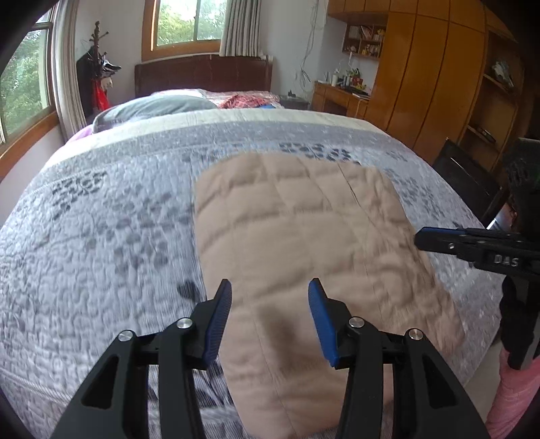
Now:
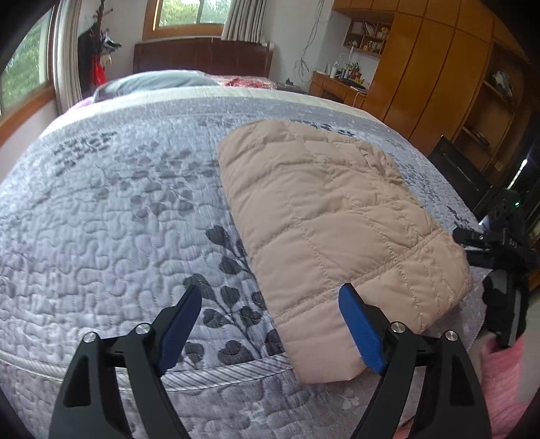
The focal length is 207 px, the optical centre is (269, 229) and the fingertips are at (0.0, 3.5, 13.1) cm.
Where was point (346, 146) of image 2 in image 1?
[329, 179]
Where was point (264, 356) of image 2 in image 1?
[226, 404]
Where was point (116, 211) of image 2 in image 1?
[102, 262]
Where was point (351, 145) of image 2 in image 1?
[338, 176]
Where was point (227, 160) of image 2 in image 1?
[198, 208]
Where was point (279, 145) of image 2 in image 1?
[245, 190]
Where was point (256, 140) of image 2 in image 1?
[224, 184]
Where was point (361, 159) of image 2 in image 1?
[347, 193]
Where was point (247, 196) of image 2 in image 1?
[210, 253]
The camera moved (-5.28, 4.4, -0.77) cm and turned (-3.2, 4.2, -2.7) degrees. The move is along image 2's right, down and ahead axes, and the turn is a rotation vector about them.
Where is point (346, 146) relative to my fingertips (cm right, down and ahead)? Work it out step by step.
Same point in image 1: (329, 179)
Lens distortion: too large to triangulate
Depth ~ 24.8 cm
Right of the camera ~ 10.3 cm
Down from the camera ~ -11.1 cm
Offset = (right, down, depth) - fingertips = (10.3, -11.1, 24.8) - (0.0, 3.5, 13.1) = (10.3, -14.6, 11.7) cm
Between the fingers? no
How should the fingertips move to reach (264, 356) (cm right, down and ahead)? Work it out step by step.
Same point in image 1: (226, 404)
Lens distortion: too large to triangulate
Depth ~ 14.8 cm
Right of the camera ~ -0.4 cm
Down from the camera ~ 10.5 cm
Offset = (right, down, depth) - fingertips = (-0.4, 10.5, 14.8) - (0.0, 3.5, 13.1) = (-0.4, 7.0, 1.7) cm
Between the fingers? no
